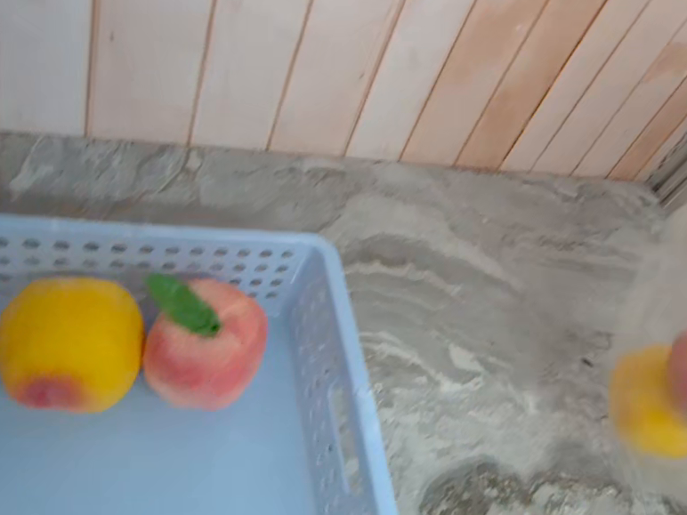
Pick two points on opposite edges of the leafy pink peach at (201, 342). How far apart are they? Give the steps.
Physical span ≈ 6.5 cm
Opposite edges: (158, 313), (253, 378)
Span in the image = sqrt((253 - 158)^2 + (378 - 313)^2) = 115 px
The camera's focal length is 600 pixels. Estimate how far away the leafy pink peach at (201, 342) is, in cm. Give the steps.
Depth = focal length * physical span / span in the image = 600 * 6.5 / 115 = 33.9 cm
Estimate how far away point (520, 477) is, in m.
0.462
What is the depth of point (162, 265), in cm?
37.9
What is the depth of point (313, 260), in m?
0.411
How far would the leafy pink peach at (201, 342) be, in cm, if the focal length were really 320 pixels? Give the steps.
Depth = focal length * physical span / span in the image = 320 * 6.5 / 115 = 18.1 cm
